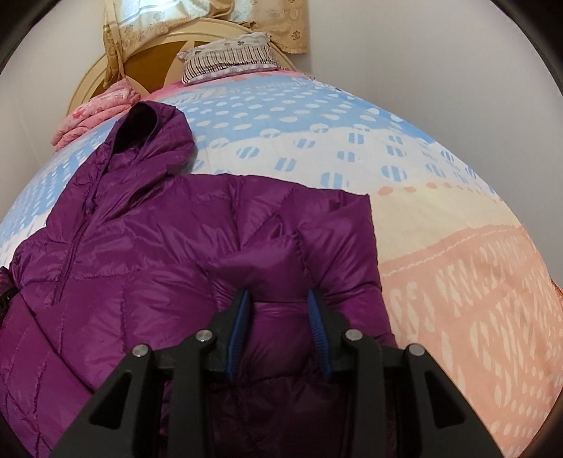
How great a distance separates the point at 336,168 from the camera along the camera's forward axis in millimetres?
209

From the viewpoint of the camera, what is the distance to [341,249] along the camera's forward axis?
10.8 centimetres

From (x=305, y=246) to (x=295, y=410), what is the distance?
0.263 ft

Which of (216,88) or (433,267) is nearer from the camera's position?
(433,267)

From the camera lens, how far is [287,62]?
1.07m

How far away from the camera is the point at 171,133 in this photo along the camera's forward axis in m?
0.25

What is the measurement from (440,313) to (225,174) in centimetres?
20.2

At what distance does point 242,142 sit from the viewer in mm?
266

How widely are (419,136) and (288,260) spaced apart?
39.2cm

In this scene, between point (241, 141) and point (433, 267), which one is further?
point (241, 141)

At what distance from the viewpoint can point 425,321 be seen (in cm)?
10.0

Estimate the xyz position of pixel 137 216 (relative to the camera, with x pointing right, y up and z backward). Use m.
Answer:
(-0.118, 0.020, -0.157)

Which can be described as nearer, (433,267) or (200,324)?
(200,324)

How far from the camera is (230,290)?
0.11 metres

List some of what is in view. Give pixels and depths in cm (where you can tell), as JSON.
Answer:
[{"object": "purple hooded puffer jacket", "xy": [148, 240], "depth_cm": 13.7}, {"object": "headboard", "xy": [155, 60]}]

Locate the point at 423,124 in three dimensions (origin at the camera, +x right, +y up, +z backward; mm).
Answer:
(883, 687, -919)

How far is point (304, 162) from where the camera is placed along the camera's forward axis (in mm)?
220

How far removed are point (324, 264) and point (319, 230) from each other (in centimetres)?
1.8
